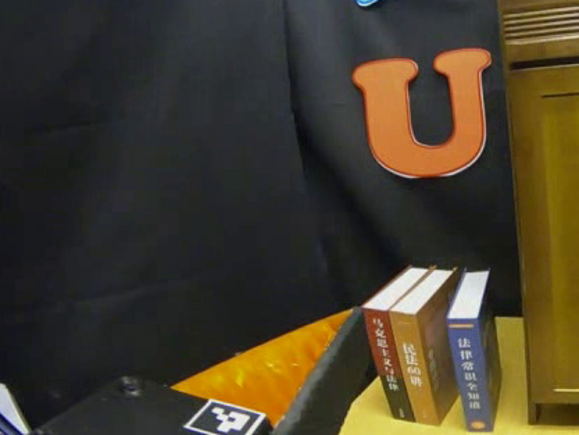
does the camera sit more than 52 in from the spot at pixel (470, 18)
No.
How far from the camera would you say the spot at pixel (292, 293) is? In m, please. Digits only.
1.012
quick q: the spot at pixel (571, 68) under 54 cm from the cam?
Yes.
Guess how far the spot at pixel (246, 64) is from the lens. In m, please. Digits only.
0.891
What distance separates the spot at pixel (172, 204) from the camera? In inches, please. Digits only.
32.7
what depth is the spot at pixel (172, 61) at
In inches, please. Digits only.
31.1
